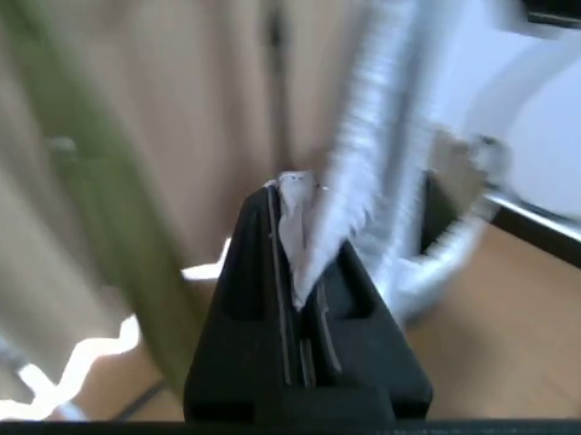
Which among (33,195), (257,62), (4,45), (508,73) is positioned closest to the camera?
(4,45)

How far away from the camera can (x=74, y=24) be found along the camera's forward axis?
55.3 centimetres

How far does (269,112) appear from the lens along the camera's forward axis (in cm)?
93.6

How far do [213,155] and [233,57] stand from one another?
21.8 centimetres

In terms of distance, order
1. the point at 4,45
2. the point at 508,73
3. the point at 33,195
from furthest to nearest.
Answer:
the point at 508,73
the point at 33,195
the point at 4,45

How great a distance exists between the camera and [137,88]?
67.5 centimetres

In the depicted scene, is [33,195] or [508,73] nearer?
[33,195]

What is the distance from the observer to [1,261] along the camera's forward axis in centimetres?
65.8

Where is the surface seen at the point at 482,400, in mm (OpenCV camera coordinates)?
(467, 449, 983)

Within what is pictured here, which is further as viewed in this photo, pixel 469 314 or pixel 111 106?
pixel 469 314

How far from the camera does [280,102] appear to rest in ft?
3.100

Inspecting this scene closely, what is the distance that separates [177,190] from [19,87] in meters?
0.380

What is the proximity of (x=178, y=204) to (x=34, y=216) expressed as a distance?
30.6 cm

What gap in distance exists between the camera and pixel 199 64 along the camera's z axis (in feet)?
2.426

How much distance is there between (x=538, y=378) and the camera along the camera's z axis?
1.007m

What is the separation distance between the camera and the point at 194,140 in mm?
824

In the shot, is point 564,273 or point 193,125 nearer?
point 193,125

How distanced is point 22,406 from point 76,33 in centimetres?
79.9

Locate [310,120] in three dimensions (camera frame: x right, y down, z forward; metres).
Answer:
(0.053, -0.262, 1.060)

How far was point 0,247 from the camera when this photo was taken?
64.4cm

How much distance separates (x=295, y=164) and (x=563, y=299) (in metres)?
0.848

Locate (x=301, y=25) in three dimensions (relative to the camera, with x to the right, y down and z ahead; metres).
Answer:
(0.025, -0.426, 0.868)

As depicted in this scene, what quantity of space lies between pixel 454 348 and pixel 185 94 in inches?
36.47
